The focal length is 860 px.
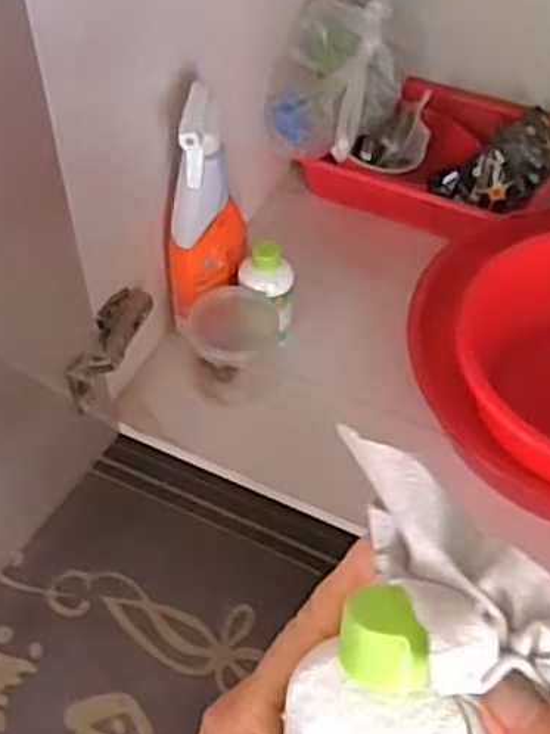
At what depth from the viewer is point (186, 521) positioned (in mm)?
847

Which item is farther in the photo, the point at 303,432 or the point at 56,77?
the point at 303,432

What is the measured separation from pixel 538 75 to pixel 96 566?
73.3 cm

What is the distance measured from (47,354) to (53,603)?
0.257 meters

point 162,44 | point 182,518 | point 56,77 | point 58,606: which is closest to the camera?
point 56,77

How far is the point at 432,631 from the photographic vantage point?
0.215 meters

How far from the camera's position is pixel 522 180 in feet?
3.016

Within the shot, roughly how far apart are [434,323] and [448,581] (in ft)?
1.885

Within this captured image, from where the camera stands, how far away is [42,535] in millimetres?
812

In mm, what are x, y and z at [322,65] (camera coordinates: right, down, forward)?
(48, -310, 902)

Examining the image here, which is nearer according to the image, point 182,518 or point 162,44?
point 162,44

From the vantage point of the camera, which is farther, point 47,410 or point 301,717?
point 47,410

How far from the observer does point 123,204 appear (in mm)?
705

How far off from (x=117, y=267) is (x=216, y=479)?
0.776 ft

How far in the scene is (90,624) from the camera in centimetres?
75.5

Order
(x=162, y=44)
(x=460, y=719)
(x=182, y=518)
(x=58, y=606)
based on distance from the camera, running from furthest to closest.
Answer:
(x=182, y=518) > (x=58, y=606) > (x=162, y=44) > (x=460, y=719)

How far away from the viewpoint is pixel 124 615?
77.1cm

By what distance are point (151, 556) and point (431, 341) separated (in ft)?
1.130

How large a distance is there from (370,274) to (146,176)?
27.9 cm

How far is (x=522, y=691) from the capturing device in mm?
219

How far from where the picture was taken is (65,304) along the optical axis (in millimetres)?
649

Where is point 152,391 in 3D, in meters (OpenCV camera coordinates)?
(-0.120, 0.024, 0.837)

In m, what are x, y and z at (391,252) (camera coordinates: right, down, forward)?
(0.119, -0.116, 0.891)
